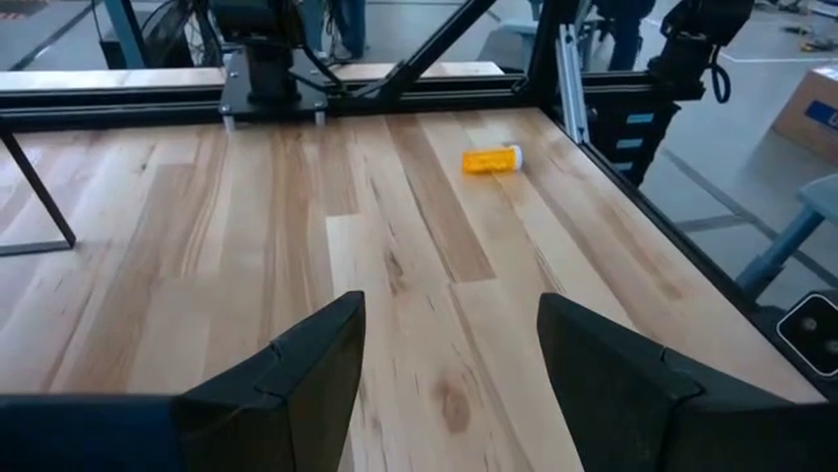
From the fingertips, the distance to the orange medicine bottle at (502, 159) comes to 376mm.
